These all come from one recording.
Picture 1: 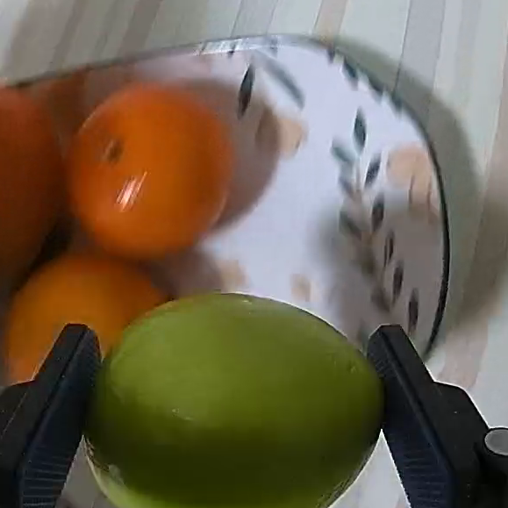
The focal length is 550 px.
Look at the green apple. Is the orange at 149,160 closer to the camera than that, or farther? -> Farther
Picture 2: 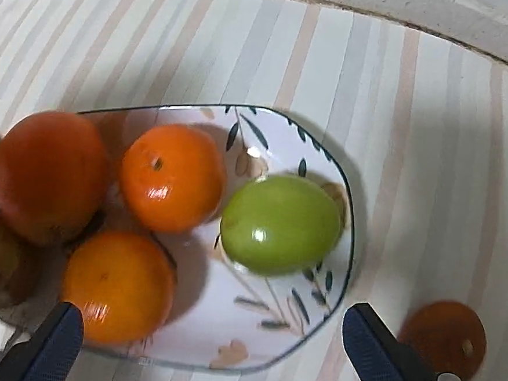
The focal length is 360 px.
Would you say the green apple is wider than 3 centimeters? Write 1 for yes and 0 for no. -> 1
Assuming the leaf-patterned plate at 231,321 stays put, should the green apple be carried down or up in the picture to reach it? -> Down
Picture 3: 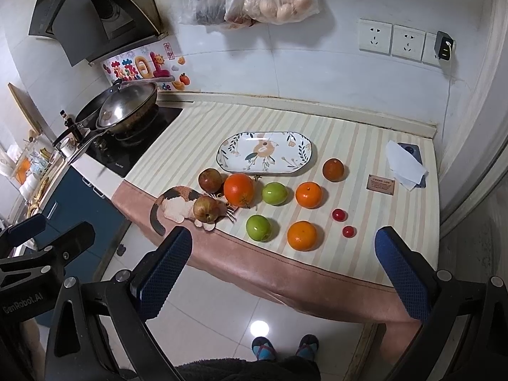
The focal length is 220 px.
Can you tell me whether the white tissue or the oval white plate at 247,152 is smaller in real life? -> The white tissue
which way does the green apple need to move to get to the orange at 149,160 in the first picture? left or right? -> Left
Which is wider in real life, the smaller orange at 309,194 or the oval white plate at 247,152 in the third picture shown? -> The oval white plate
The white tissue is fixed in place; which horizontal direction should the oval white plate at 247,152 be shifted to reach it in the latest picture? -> Right
